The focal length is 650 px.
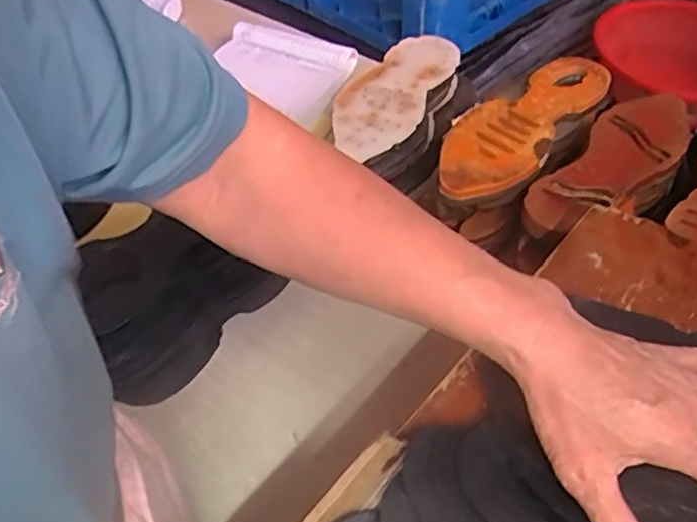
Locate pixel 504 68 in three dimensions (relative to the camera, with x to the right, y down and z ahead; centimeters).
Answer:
(32.2, -39.6, 130.6)

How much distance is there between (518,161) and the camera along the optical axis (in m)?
0.65

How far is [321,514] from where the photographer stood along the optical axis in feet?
1.16

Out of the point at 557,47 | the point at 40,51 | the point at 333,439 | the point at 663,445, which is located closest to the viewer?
the point at 40,51

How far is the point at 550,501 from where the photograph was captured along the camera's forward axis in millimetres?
344

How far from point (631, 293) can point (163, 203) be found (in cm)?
31.9

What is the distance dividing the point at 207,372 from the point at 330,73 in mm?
527

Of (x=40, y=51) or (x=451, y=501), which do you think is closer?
(x=40, y=51)

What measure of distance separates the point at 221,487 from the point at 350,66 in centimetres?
65.5

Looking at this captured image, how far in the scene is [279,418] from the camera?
2.064 ft

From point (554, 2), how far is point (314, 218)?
114.8cm

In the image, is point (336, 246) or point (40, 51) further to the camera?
point (336, 246)

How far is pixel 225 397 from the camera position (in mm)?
641

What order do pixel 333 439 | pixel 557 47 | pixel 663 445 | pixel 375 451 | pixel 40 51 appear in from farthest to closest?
pixel 557 47
pixel 333 439
pixel 375 451
pixel 663 445
pixel 40 51

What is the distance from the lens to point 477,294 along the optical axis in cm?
34.2

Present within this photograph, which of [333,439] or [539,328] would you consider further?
[333,439]

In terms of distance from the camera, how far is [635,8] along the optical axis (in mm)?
1590

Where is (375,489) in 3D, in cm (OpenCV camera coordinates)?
(1.6, 12.6, 35.8)

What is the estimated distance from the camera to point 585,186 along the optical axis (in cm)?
61.3

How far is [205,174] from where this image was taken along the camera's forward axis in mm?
381

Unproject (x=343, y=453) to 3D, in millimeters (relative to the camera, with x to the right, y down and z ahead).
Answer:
(-3, 177, 601)

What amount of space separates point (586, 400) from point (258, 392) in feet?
1.27

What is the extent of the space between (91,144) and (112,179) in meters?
0.03
